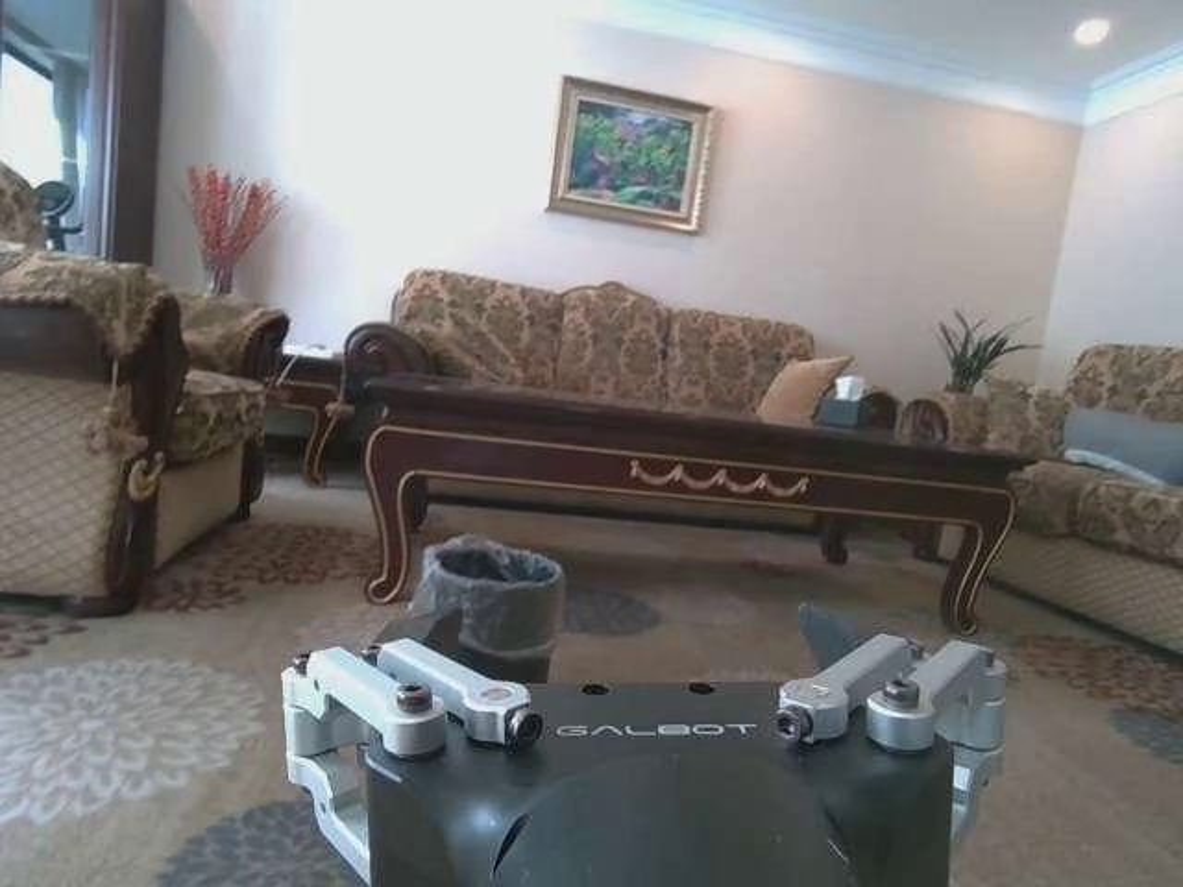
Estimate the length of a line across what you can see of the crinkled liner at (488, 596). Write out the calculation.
Actual span ≈ 22.5 cm
Edge pixels: (424, 578), (561, 617)
Apparent span = √((561 − 424)² + (617 − 578)²) = 142 px
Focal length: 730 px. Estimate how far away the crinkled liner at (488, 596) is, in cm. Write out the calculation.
Distance from the camera = focal length × actual span ÷ apparent span = 730 × 22.5 ÷ 142 = 115.7 cm
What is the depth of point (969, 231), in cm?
410.7
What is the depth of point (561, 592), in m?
1.166
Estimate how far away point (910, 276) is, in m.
4.075
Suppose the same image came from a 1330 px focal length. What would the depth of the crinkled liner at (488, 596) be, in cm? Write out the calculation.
Distance from the camera = focal length × actual span ÷ apparent span = 1330 × 22.5 ÷ 142 = 210.7 cm
